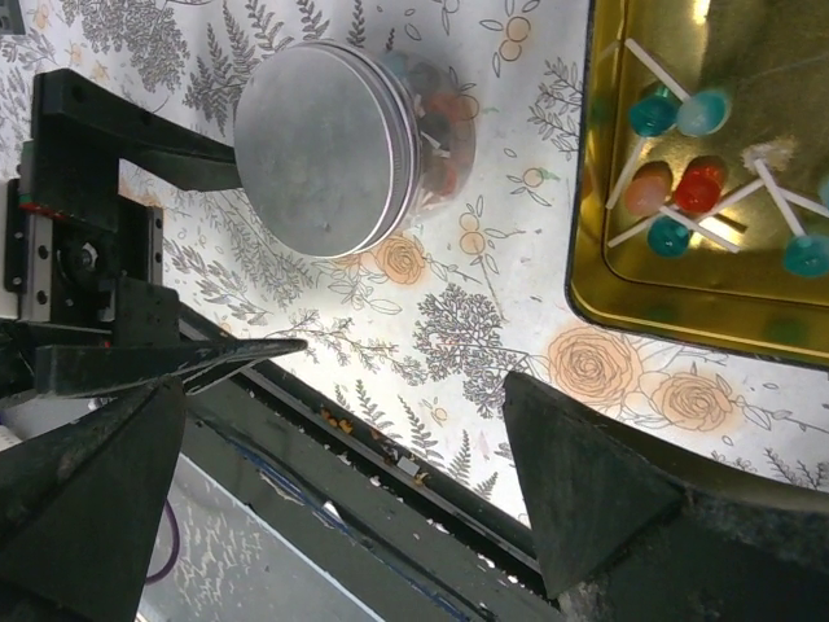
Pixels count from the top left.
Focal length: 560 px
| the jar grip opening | 106 mm. |
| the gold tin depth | 172 mm. |
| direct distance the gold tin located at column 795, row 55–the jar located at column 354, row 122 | 140 mm. |
